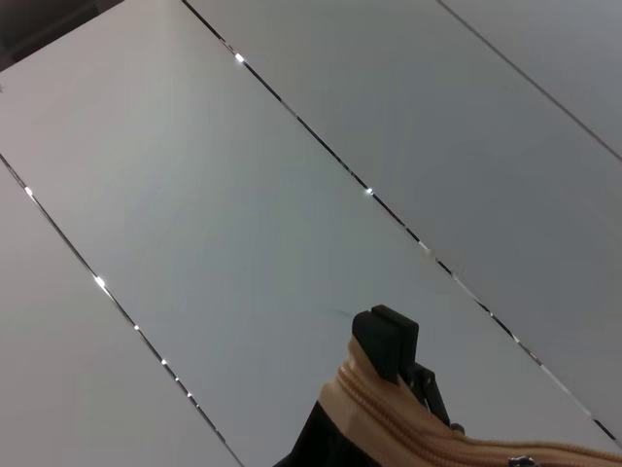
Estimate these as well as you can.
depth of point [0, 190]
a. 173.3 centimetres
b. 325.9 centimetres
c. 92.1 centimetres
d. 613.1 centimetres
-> c.
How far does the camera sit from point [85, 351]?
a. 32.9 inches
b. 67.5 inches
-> a.
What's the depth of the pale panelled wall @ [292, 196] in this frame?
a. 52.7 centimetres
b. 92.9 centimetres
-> b.
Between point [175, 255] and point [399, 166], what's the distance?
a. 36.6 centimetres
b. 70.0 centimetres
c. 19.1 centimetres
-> a.
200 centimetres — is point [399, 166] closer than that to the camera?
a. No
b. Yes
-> b.
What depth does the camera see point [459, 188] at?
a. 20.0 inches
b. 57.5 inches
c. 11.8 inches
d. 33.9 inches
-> d.
